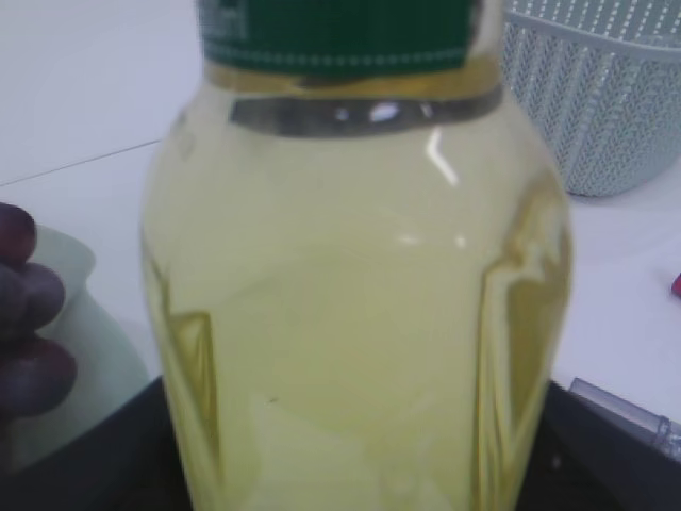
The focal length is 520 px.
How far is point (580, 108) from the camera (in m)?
0.265
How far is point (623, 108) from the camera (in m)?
0.254
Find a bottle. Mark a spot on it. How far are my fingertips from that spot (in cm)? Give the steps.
Where the fingertips would meet: at (351, 376), depth ~ 12.0 cm
Bottle: at (355, 229), depth ~ 28.8 cm
Forward = object depth - fingertip depth = 28.8 - 12.0 = 16.8 cm
Right of the fingertips ~ 0.6 cm
Down from the fingertips ~ -3.6 cm
Straight-line distance = sqrt(forward**2 + right**2 + down**2) = sqrt(16.8**2 + 0.6**2 + (-3.6)**2) = 17.2 cm
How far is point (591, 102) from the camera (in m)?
0.260
